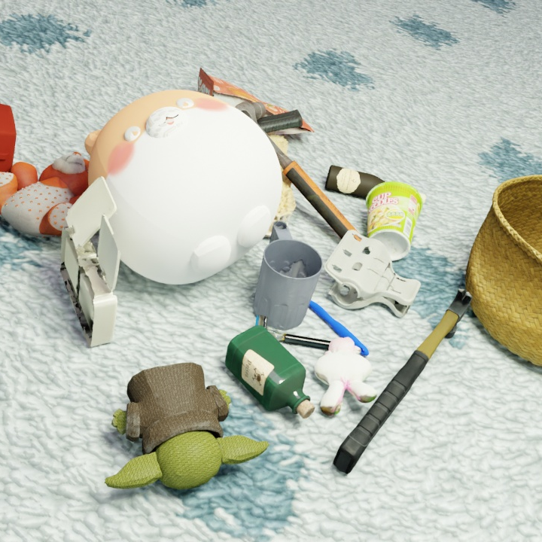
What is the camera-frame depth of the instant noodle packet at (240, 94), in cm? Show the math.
Edge pixels: (198, 75), (313, 131)
True span across the line of sight: about 25.0 cm
Span in pixels = sqrt((313 - 198)^2 + (131 - 75)^2) = 128 px
Focal length: about 690 px
Distance from the camera = focal length * true span / span in pixels = 690 * 25.0 / 128 = 134.8 cm
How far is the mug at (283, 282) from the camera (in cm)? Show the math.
Edge pixels: (287, 227), (261, 324)
True span across the line of sight: about 14.4 cm
Span in pixels = sqrt((287 - 261)^2 + (324 - 227)^2) = 100 px
Distance from the camera = focal length * true span / span in pixels = 690 * 14.4 / 100 = 99.4 cm
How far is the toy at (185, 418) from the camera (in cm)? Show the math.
Edge pixels: (105, 481), (267, 443)
True span across the line of sight: about 19.0 cm
Span in pixels = sqrt((267 - 105)^2 + (481 - 443)^2) = 166 px
Distance from the camera = focal length * true span / span in pixels = 690 * 19.0 / 166 = 79.0 cm
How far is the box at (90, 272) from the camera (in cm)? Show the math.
Edge pixels: (99, 176), (93, 346)
True span across the line of sight: about 21.5 cm
Span in pixels = sqrt((99 - 93)^2 + (346 - 176)^2) = 170 px
Distance from the camera = focal length * true span / span in pixels = 690 * 21.5 / 170 = 87.3 cm
